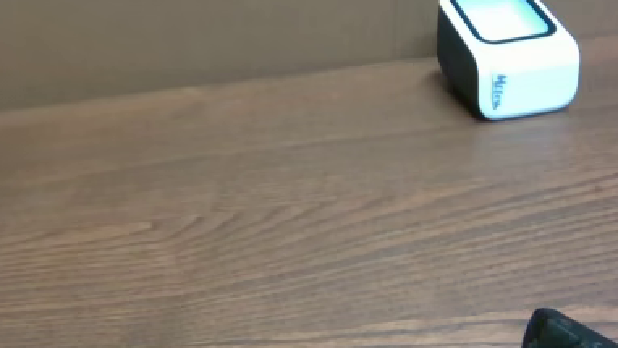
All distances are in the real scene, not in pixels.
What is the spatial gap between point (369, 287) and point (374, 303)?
0.01 meters

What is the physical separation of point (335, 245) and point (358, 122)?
178 mm

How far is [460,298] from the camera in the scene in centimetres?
32.5

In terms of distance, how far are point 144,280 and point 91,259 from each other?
2.07 inches

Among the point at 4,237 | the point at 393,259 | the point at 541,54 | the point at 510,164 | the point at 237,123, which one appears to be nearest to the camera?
the point at 393,259

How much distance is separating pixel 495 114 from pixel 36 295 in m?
0.41

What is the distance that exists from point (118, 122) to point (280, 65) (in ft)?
0.67

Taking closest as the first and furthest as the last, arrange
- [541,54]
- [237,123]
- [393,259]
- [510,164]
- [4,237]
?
1. [393,259]
2. [4,237]
3. [510,164]
4. [541,54]
5. [237,123]

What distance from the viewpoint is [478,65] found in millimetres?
474

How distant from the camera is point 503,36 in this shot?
486 mm

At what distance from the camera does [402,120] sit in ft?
1.68

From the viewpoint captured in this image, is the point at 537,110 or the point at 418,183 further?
the point at 537,110

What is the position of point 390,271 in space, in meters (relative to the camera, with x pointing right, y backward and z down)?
(0.050, -0.346, 0.061)

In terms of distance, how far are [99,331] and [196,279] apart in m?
0.07

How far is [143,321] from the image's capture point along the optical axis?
0.32 metres

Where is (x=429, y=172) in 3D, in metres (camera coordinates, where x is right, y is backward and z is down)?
(0.094, -0.436, -0.002)

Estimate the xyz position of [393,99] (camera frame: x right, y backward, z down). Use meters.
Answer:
(0.084, -0.549, -0.076)

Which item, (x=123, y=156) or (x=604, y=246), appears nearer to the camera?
(x=604, y=246)

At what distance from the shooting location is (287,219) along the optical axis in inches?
15.55

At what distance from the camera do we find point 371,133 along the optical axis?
1.621ft

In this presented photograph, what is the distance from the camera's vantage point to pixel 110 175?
46.0 centimetres

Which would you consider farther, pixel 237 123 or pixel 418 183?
pixel 237 123

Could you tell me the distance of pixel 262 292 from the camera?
33.5 centimetres
